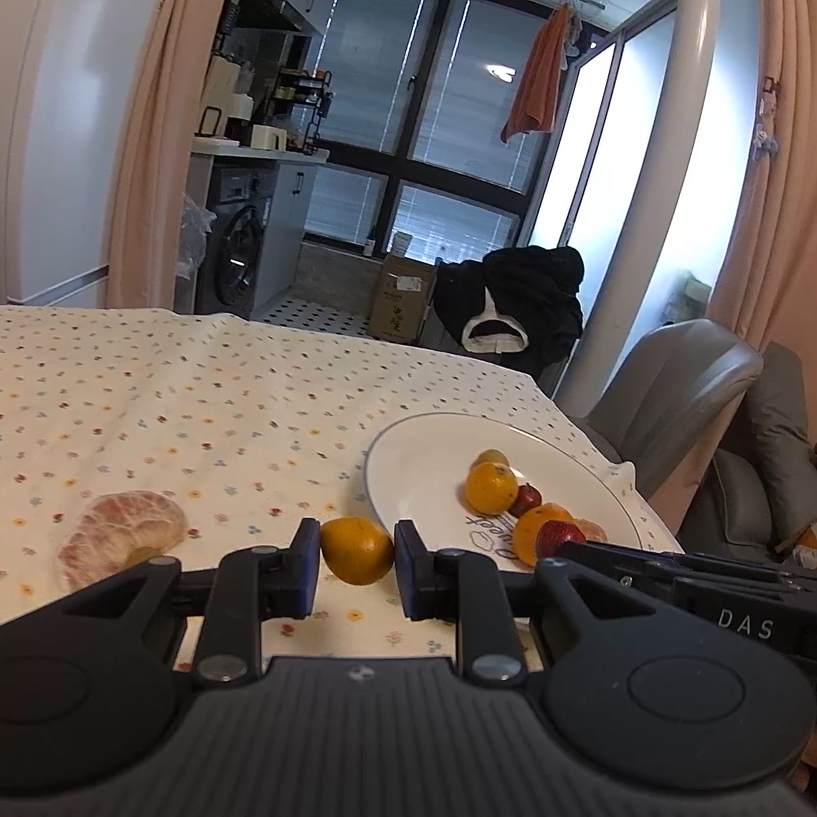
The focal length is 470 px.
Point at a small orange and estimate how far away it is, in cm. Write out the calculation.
Location: (491, 486)
Opposite edges: (464, 488), (518, 488)
Span in the image = 518 − 464 = 54 px
True span ≈ 3.9 cm
Distance from the camera = focal length × true span ÷ span in the image = 470 × 3.9 ÷ 54 = 33.9 cm
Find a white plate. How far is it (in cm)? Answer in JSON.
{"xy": [418, 464], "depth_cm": 33.8}
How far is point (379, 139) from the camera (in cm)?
242.9
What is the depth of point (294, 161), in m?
2.044
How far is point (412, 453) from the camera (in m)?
0.337
